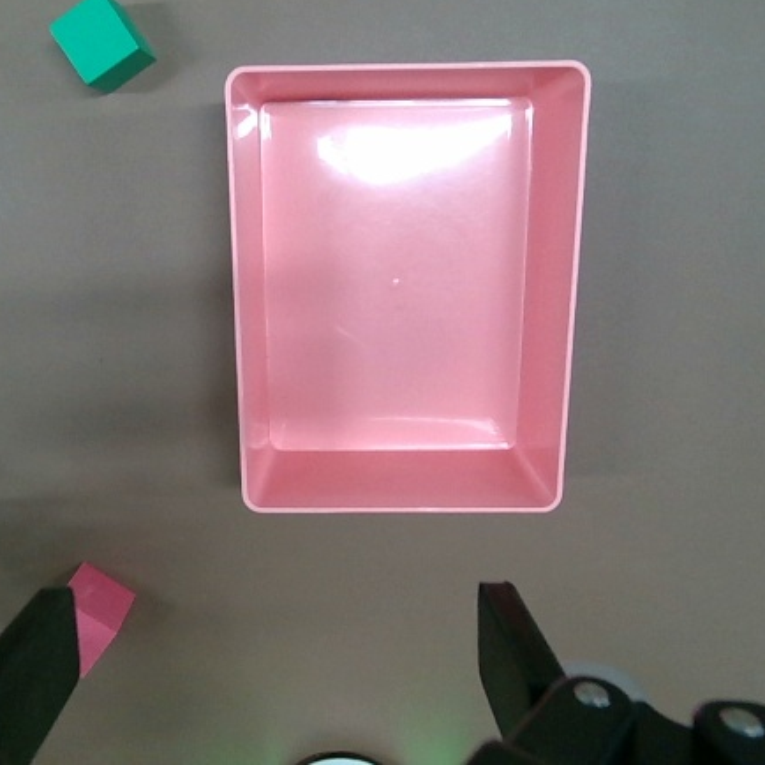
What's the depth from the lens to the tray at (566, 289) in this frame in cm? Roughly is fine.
48

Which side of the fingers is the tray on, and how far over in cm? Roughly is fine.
19 right

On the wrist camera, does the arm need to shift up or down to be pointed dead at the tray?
up

